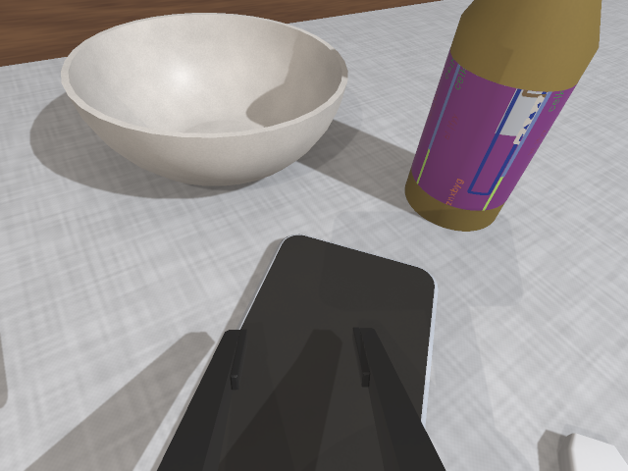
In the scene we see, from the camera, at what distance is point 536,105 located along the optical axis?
147 mm

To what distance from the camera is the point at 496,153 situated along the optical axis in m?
0.163

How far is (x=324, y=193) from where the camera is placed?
0.690 feet

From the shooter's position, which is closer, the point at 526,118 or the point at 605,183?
the point at 526,118

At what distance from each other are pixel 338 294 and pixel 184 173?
0.084 metres

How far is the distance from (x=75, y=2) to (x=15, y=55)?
0.077 meters

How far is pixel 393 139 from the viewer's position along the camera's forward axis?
252mm

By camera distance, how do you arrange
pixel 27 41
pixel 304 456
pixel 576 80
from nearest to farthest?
1. pixel 304 456
2. pixel 576 80
3. pixel 27 41

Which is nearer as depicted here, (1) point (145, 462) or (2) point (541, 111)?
(1) point (145, 462)

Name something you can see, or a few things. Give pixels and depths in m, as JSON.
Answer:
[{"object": "bottle", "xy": [497, 104], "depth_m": 0.149}, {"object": "phone", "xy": [315, 359], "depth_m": 0.137}, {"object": "bowl", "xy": [207, 94], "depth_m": 0.249}]

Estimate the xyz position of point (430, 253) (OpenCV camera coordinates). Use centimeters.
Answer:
(5.7, 0.9, 18.7)

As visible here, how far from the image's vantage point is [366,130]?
0.257 m

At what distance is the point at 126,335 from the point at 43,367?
0.091 ft

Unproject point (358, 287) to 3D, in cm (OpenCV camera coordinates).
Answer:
(1.9, 2.2, 15.9)

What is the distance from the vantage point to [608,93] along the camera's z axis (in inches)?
12.87

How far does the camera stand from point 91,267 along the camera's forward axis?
6.52 inches

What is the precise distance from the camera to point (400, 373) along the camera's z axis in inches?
5.35

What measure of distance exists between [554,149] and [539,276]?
123 mm
